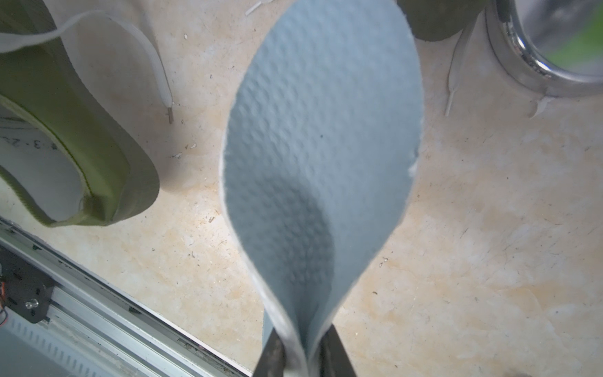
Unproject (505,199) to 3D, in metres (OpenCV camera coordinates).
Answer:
(0.189, 0.010, 0.211)

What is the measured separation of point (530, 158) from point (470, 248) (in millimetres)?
90

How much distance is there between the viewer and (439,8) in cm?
16.7

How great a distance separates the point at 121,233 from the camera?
29.6 cm

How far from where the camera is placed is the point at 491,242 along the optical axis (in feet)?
0.714

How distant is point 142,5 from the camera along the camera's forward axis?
0.253 m

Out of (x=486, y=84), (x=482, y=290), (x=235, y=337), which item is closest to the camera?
(x=486, y=84)

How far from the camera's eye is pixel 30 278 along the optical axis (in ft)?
1.038

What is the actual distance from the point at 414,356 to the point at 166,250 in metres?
0.310

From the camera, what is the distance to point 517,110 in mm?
201

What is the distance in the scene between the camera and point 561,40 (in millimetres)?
171

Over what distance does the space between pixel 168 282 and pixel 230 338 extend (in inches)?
4.01

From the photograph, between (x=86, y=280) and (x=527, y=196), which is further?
(x=86, y=280)

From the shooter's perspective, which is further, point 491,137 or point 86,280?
point 86,280

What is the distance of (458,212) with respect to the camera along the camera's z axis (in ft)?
0.721

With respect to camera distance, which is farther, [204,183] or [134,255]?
[134,255]

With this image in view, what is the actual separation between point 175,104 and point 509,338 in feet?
1.367

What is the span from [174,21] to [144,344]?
37.2 centimetres

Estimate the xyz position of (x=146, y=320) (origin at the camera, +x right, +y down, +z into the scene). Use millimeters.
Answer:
(-206, 164, 307)

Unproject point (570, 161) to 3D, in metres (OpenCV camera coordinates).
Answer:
(0.233, -0.022, 0.198)

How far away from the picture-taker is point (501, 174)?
20.9 cm

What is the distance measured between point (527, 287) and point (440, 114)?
0.176 meters

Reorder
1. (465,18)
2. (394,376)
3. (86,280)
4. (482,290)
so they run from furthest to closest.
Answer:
(86,280)
(394,376)
(482,290)
(465,18)
